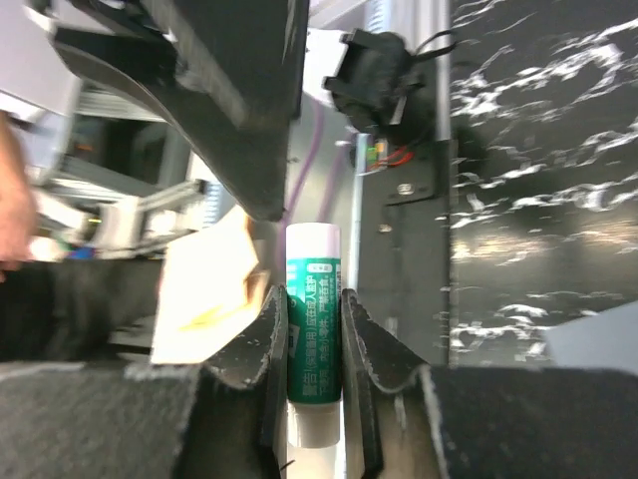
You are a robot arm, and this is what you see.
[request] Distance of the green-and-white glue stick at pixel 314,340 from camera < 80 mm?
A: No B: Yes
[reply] A
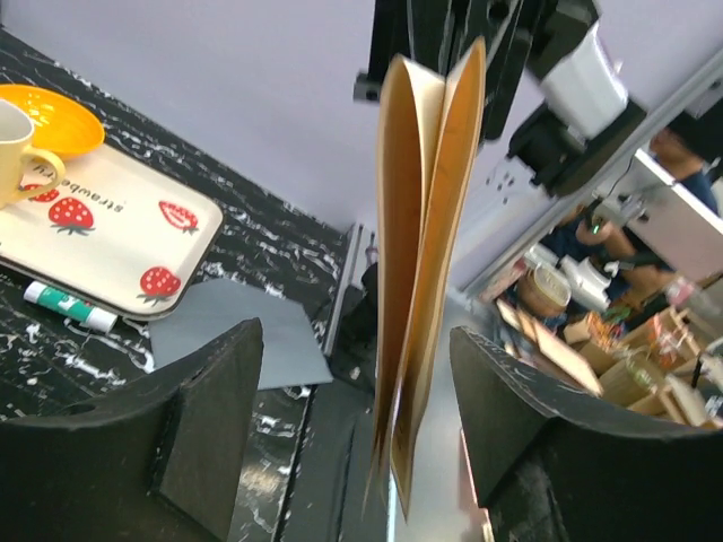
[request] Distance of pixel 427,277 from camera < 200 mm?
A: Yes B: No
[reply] A
